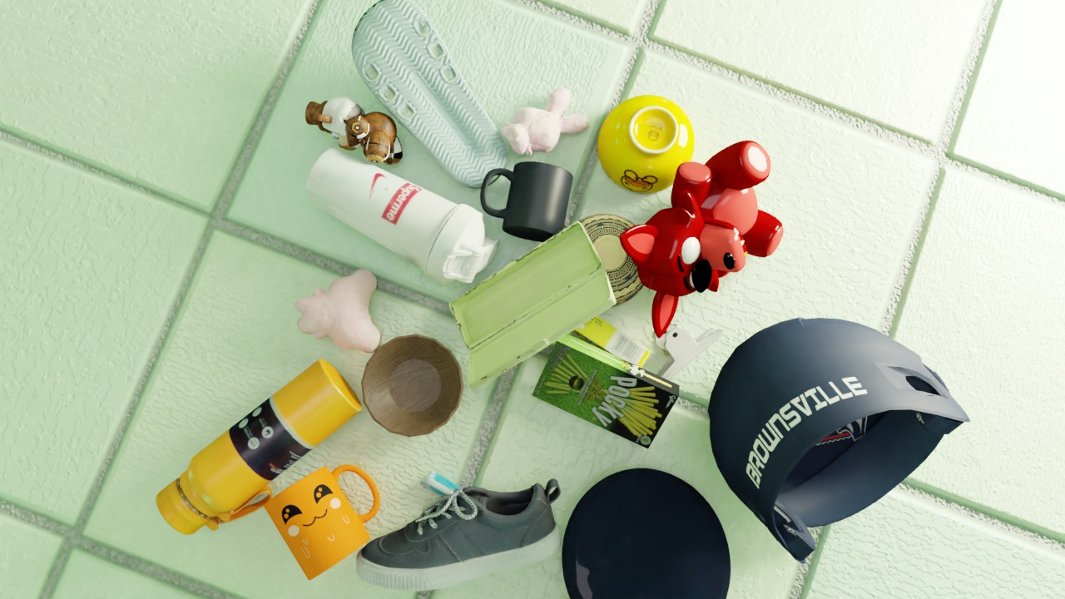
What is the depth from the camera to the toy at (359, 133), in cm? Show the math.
Edge pixels: (306, 105), (402, 150)
Real size parallel to the image plane ≈ 12.5 cm
Apparent size = √((402 - 306)² + (150 - 105)²) = 106 px
Focal length ≈ 760 px
Distance from the camera = focal length × real size / apparent size = 760 × 12.5 / 106 = 89.6 cm
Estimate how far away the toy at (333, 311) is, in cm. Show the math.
Edge pixels: (297, 327), (377, 327)
Real size parallel to the image plane ≈ 9.3 cm
Apparent size = 377 - 297 = 80 px
Distance from the camera = focal length × real size / apparent size = 760 × 9.3 / 80 = 88.4 cm
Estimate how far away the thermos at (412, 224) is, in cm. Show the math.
Edge pixels: (310, 171), (489, 261)
Real size parallel to the image plane ≈ 23.2 cm
Apparent size = √((489 - 310)² + (261 - 171)²) = 200 px
Distance from the camera = focal length × real size / apparent size = 760 × 23.2 / 200 = 88.2 cm
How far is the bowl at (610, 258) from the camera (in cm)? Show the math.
Edge pixels: (597, 214), (633, 296)
Real size parallel to the image plane ≈ 10.6 cm
Apparent size = √((633 - 597)² + (296 - 214)²) = 90 px
Distance from the camera = focal length × real size / apparent size = 760 × 10.6 / 90 = 89.5 cm
